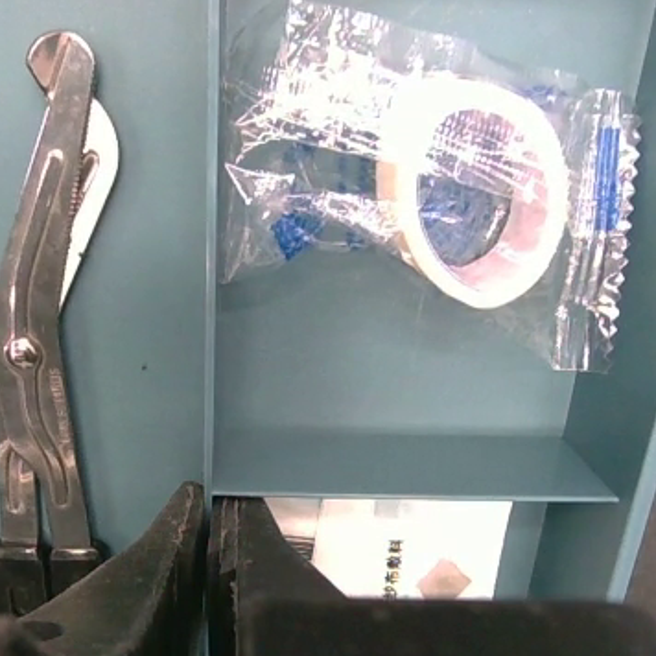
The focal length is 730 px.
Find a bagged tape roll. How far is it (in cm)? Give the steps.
Position in the image: (474, 133)
Edge pixels: (462, 301), (483, 81)
Size in pixels = √((483 − 462)² + (301 − 81)²) = 221 px
Real size ≈ 3.2 cm
Distance = focal length × real size / size in pixels = 730 × 3.2 / 221 = 10.6 cm
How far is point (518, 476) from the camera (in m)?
0.132
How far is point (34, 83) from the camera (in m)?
0.117
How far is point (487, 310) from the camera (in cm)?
12.6
